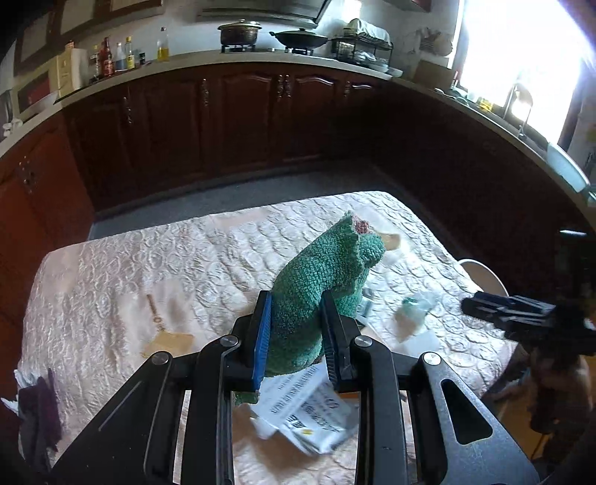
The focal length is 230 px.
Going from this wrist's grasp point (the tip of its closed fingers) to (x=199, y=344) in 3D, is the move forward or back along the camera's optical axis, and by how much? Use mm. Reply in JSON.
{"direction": "forward", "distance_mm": 108}

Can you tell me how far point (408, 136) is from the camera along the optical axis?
128.5 cm

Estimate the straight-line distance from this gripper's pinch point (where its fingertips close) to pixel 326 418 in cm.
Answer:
14.2

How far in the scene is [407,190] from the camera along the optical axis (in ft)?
4.797

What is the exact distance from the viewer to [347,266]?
11.4 cm

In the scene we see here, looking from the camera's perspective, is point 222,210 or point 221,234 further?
point 222,210

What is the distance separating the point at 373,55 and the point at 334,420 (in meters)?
2.194

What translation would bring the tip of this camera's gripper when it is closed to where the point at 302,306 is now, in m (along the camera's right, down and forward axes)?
(0.004, -0.006, -0.027)

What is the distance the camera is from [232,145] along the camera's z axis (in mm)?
1164

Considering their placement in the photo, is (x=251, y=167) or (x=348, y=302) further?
(x=251, y=167)

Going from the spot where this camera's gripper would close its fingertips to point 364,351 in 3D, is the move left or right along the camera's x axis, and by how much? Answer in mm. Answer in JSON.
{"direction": "right", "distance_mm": 24}

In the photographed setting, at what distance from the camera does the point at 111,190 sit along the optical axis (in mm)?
957

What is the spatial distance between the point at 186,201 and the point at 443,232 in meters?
1.589

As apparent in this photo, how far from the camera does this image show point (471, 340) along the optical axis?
0.238 metres

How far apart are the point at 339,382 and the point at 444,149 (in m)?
1.477

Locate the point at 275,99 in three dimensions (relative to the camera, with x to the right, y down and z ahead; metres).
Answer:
(-0.105, -0.786, 1.066)

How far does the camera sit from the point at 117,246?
313mm

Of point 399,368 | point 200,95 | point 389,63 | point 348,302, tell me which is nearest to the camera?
point 399,368

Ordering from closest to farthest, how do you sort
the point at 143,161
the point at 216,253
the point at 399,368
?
the point at 399,368 < the point at 216,253 < the point at 143,161

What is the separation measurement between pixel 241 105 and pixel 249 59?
26.1cm

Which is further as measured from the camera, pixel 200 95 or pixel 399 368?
pixel 200 95

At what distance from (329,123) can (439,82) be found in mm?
1118

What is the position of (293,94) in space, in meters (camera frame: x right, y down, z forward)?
(-0.006, -0.834, 1.085)

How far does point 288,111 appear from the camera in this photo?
1.157 metres

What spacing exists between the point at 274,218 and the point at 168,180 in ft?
3.414

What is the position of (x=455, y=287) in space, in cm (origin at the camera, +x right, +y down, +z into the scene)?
(27.3, 7.4, 31.5)

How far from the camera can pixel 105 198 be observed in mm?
965
